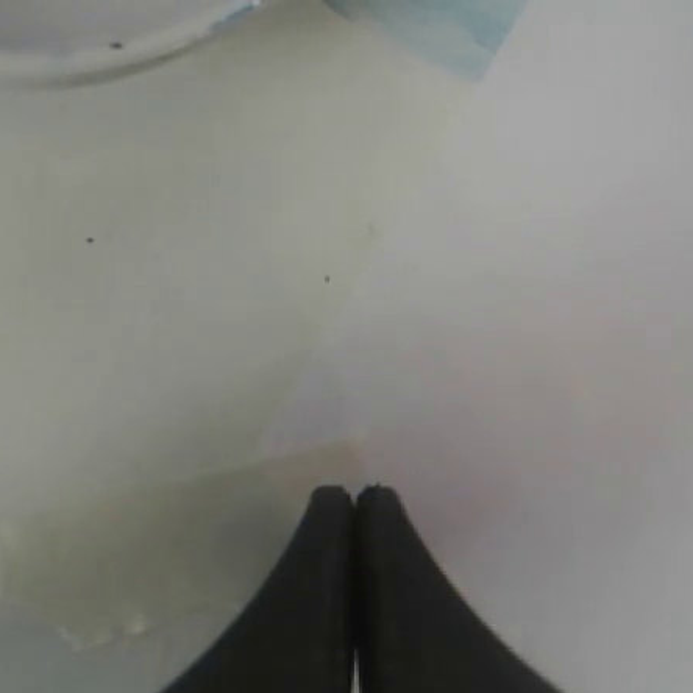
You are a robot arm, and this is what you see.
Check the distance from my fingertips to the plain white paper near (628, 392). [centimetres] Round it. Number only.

6

